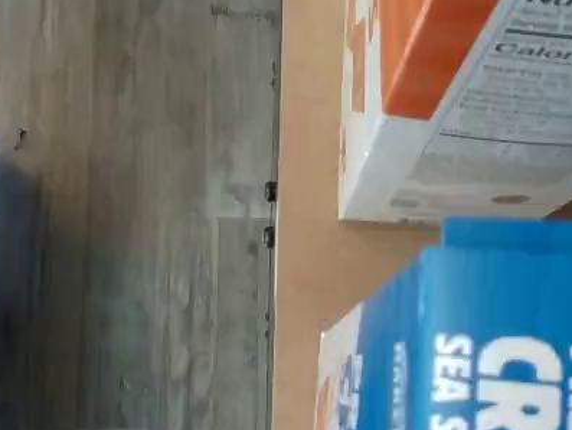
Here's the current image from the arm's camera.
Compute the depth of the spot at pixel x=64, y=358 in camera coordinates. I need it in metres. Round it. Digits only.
1.03
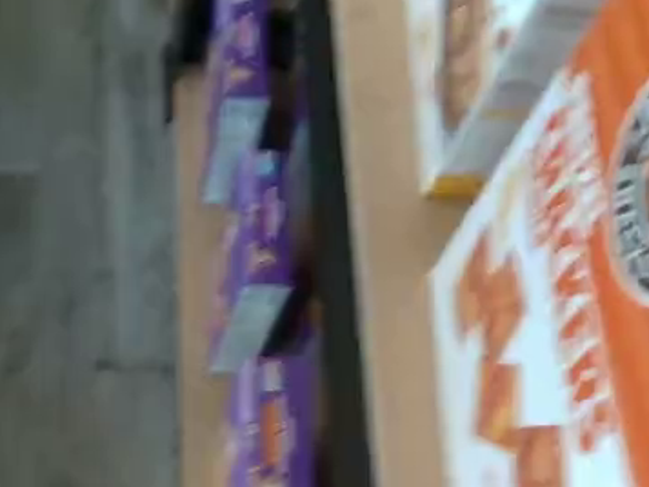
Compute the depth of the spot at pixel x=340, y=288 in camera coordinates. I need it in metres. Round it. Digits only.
0.47
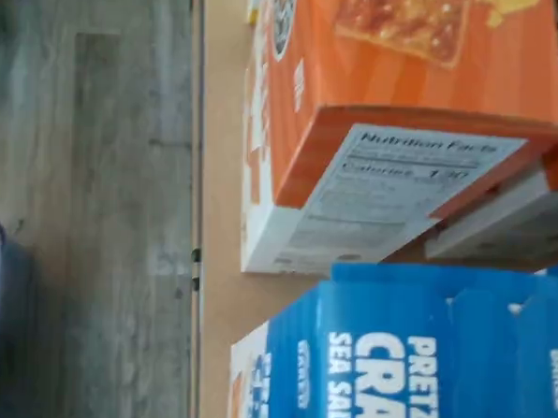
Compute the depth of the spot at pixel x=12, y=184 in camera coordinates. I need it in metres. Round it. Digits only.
1.06
